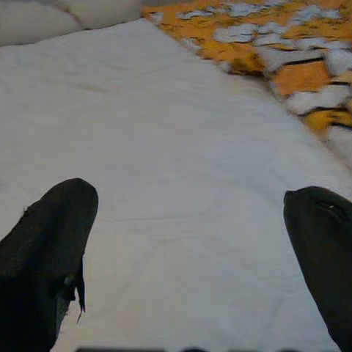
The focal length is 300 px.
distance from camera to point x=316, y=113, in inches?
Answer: I'd estimate 17.3 inches.
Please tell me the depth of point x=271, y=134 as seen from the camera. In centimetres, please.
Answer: Estimated at 44.9 centimetres.
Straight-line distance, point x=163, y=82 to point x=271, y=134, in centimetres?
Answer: Approximately 28.1 centimetres.
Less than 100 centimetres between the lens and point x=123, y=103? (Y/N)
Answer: Y
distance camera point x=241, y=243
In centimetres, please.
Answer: Its depth is about 30.7 centimetres.
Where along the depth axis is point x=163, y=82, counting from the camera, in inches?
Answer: It's about 24.8 inches away.
